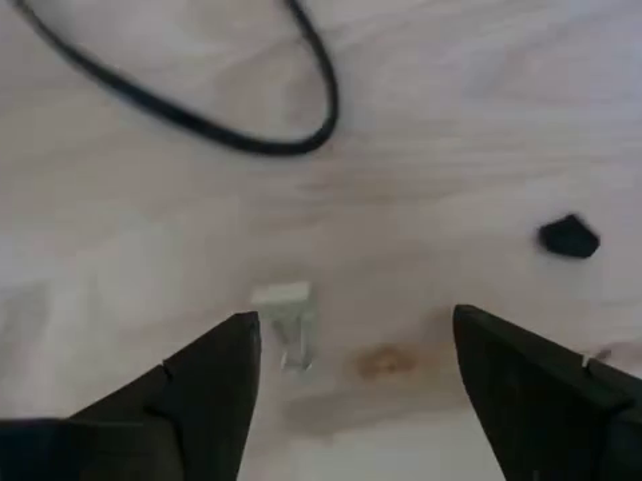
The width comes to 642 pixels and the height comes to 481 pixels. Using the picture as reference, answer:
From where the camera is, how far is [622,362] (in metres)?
0.12

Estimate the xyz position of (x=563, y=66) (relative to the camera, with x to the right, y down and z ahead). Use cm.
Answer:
(6.3, -4.5, 11.3)

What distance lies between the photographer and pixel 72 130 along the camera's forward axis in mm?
128

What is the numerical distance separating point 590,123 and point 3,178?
0.558 ft

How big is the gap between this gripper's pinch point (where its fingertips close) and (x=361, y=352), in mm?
21

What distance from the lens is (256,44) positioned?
11.9 cm

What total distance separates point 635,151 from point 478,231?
4.5cm

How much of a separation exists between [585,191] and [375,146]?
57 mm

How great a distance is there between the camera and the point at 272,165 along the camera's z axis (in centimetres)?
12.3

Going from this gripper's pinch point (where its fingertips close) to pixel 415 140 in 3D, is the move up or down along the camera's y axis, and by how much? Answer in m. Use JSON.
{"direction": "up", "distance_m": 0.047}

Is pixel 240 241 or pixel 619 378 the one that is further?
pixel 240 241

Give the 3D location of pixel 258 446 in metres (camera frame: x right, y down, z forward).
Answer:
(-0.019, 0.064, 0.133)

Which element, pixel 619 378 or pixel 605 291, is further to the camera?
pixel 605 291

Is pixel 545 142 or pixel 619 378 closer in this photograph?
pixel 619 378

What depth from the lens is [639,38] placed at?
11.0cm

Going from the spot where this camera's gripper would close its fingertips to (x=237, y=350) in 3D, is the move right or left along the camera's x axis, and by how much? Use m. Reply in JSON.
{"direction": "left", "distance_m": 0.025}

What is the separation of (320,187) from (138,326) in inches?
2.79

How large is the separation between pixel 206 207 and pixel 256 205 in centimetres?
1.5

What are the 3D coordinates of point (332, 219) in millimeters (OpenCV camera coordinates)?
(3, -6, 123)

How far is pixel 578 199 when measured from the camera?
116 mm

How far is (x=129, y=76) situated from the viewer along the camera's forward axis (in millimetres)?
124

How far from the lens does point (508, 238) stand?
11.9cm

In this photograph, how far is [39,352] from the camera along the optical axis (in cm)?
13.7

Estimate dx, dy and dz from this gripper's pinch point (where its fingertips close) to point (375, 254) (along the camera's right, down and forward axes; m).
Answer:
(0.007, -0.016, 0.014)

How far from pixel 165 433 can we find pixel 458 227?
91 mm
